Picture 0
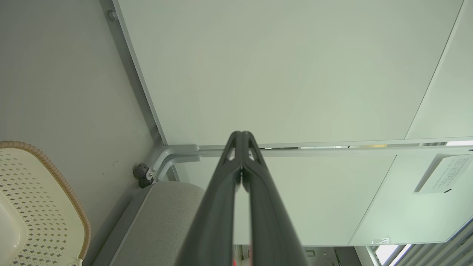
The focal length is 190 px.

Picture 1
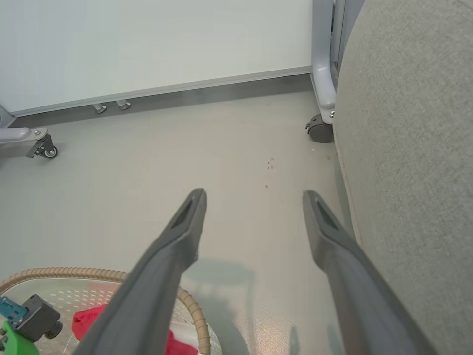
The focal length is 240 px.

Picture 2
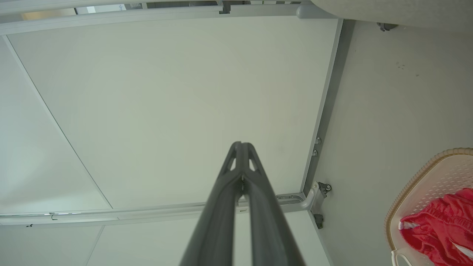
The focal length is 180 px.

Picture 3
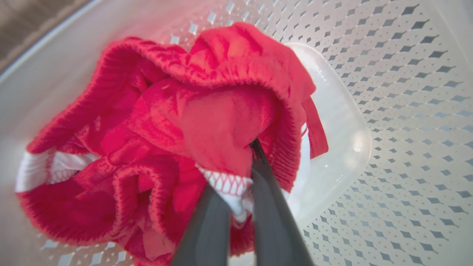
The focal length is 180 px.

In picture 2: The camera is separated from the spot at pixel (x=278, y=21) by 634 mm.
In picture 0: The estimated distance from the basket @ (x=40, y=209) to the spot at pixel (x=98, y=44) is 528 mm.
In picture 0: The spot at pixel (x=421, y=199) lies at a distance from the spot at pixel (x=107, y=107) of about 1704 mm.
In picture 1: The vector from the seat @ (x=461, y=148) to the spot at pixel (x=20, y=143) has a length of 1008 mm.
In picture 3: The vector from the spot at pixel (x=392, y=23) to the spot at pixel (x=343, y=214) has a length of 192 mm.
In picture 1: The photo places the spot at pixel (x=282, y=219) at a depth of 433 mm.
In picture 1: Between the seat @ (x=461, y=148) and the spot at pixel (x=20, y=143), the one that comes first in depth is the seat @ (x=461, y=148).
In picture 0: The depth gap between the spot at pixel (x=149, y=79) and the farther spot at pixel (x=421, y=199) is 325 mm.
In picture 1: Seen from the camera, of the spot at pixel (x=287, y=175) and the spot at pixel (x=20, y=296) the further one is the spot at pixel (x=287, y=175).
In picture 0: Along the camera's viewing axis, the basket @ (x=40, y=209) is 357 mm out.
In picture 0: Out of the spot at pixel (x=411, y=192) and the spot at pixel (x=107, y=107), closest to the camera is the spot at pixel (x=107, y=107).
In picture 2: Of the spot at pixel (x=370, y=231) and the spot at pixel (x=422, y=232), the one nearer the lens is the spot at pixel (x=422, y=232).
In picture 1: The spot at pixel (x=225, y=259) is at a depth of 413 mm.
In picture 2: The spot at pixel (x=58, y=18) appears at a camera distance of 575 mm.
